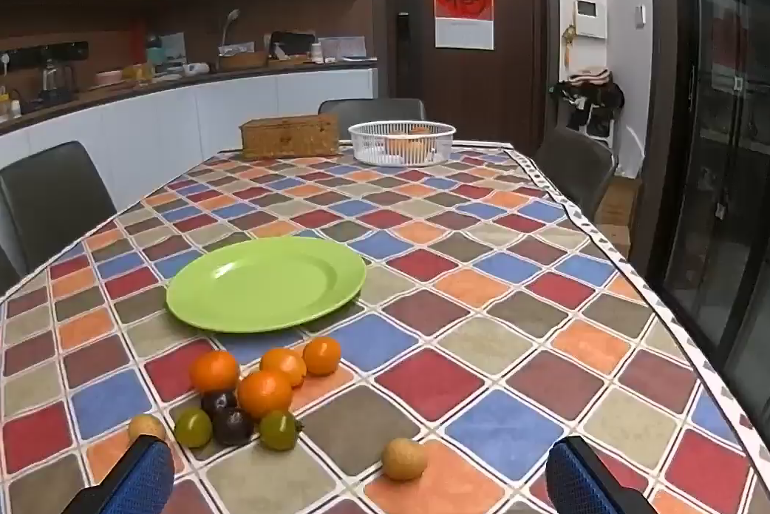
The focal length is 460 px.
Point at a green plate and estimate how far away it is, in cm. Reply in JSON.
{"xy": [273, 282], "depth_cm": 50.9}
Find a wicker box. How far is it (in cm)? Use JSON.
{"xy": [277, 134], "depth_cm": 111.6}
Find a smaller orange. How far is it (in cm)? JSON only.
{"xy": [215, 372], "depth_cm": 33.3}
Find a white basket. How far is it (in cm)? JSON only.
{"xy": [380, 141], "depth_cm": 98.1}
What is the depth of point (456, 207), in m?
0.736
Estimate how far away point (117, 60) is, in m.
1.897
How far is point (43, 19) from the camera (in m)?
1.307
